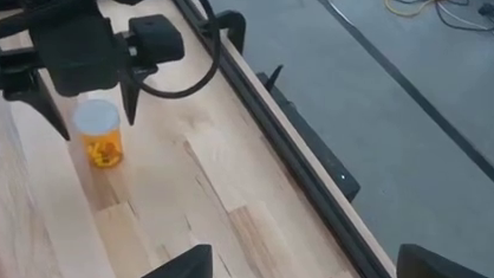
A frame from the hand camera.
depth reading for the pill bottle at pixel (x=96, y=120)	39 cm.
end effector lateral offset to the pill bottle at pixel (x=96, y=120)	19 cm to the left.
